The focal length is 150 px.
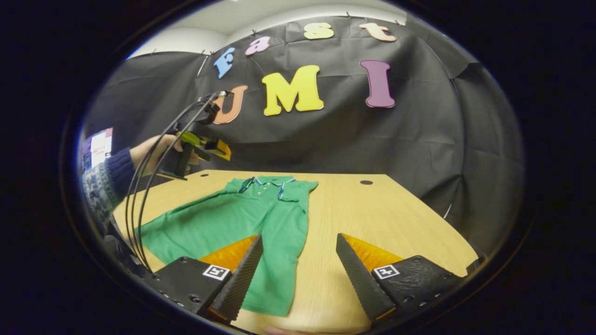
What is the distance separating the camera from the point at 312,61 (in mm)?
605

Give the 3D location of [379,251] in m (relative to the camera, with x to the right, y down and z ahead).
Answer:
(0.066, 0.074, 0.093)

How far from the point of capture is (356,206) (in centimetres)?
38.6

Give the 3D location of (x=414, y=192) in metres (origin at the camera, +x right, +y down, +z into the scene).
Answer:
(0.560, 0.118, 0.562)

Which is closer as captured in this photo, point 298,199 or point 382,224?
point 382,224

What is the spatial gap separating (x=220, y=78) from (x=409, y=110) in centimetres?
128.7

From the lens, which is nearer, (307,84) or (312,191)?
(312,191)

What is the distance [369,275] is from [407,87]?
33.42 inches

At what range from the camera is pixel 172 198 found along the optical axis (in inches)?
16.33

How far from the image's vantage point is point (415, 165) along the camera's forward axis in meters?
0.558

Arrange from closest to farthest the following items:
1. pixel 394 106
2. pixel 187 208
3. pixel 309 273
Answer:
pixel 309 273 < pixel 187 208 < pixel 394 106

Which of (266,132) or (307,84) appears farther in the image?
(266,132)

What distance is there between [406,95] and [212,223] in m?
0.953

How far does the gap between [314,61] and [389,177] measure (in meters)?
0.818

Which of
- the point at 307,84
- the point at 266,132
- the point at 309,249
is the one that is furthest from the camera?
the point at 266,132

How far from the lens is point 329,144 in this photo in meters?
0.716

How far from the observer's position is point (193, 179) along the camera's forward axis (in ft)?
2.179

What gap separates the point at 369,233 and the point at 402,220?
0.110 meters

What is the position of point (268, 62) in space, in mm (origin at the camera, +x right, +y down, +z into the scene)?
(-198, -790, 690)

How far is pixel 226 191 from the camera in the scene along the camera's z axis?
48.8cm

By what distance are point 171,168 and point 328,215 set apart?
0.375 metres

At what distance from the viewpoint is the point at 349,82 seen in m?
0.570

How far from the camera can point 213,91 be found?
0.850 meters
